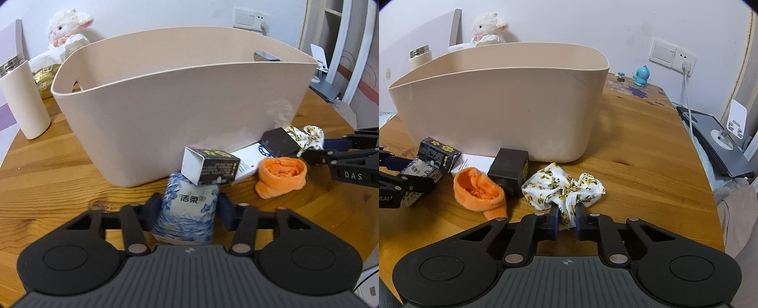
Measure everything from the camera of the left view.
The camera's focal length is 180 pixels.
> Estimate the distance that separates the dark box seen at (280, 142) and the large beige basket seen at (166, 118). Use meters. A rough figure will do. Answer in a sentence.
The dark box seen at (280, 142) and the large beige basket seen at (166, 118) are 0.14 m apart.
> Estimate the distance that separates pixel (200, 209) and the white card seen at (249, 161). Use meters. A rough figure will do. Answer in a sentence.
Pixel (200, 209) and the white card seen at (249, 161) are 0.08 m apart.
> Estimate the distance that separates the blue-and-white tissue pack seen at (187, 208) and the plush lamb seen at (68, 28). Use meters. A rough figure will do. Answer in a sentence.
The blue-and-white tissue pack seen at (187, 208) and the plush lamb seen at (68, 28) are 0.55 m apart.
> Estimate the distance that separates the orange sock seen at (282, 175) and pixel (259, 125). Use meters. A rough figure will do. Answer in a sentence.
The orange sock seen at (282, 175) and pixel (259, 125) are 0.06 m apart.
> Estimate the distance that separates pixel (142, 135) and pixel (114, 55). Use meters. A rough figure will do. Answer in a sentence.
Pixel (142, 135) and pixel (114, 55) are 0.20 m apart.
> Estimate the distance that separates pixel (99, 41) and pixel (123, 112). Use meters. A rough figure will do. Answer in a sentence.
Pixel (99, 41) and pixel (123, 112) are 0.20 m apart.
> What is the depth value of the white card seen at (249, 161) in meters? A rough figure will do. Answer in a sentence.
The camera sees the white card seen at (249, 161) at a depth of 0.18 m.
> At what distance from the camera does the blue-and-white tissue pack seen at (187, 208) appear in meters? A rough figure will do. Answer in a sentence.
The distance from the camera to the blue-and-white tissue pack seen at (187, 208) comes out to 0.13 m.
